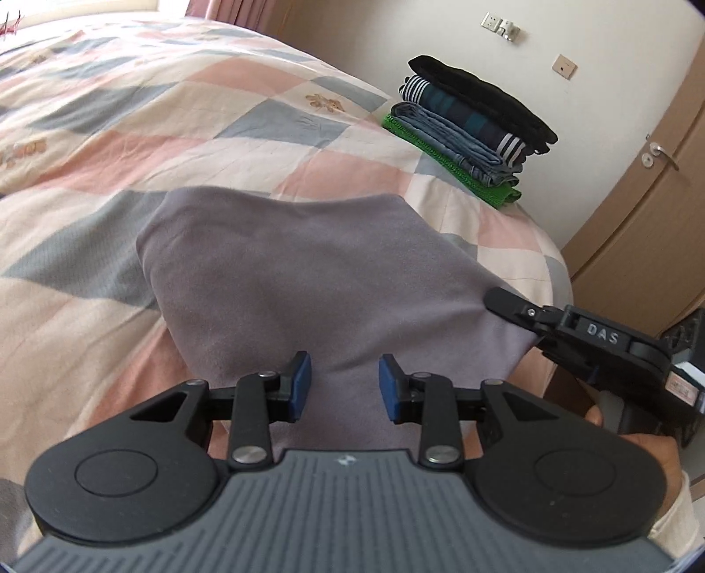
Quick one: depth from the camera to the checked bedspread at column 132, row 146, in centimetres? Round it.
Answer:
29cm.
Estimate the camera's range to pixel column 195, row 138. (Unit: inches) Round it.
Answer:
13in.
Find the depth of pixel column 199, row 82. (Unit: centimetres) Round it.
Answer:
38cm.
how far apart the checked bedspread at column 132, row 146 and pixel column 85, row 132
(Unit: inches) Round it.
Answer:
3in.
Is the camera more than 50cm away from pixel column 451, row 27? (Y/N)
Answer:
Y.
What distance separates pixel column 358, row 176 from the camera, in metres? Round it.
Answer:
0.38m.
